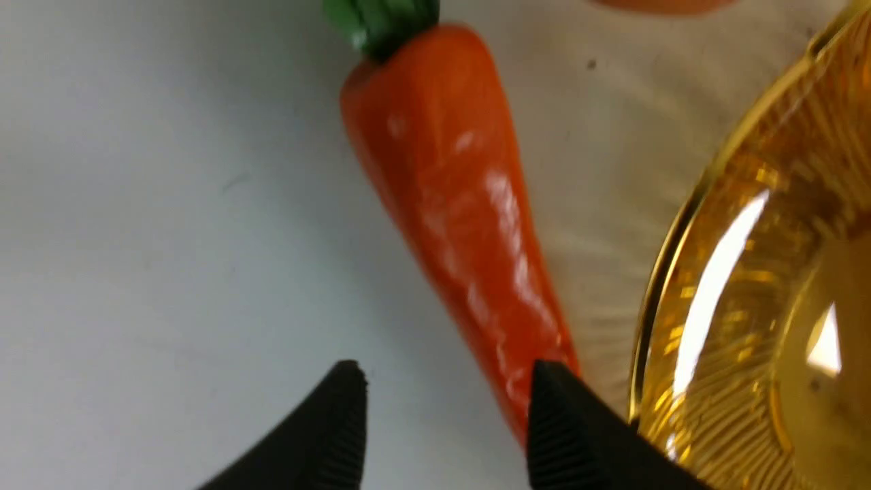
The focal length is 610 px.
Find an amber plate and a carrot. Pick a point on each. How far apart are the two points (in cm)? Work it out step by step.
Amber plate: at (751, 393), depth: about 20.0 cm
Carrot: at (424, 104), depth: about 13.4 cm
Offset across the image: about 13.0 cm
Depth offset = 20.0 - 13.4 = 6.6 cm
Total distance = sqrt(offset across the image^2 + depth offset^2) = sqrt(13.0^2 + 6.6^2) = 14.6 cm
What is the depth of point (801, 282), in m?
0.196
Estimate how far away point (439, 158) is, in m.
0.137
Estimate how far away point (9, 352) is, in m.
0.165
